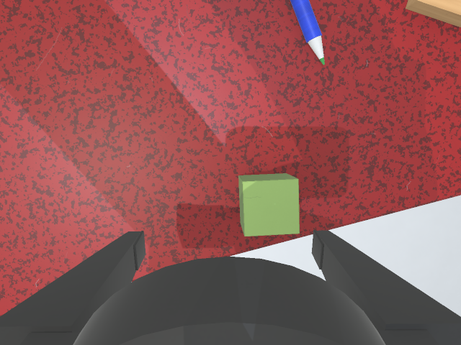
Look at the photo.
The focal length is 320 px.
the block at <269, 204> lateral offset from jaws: right: 2.2 cm
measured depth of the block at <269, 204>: 17.5 cm
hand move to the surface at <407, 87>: right: 11.5 cm, up: 7.3 cm, forward: 6.9 cm
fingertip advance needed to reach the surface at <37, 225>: 4.4 cm
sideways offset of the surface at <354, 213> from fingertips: right: 8.4 cm
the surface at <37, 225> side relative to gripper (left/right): left
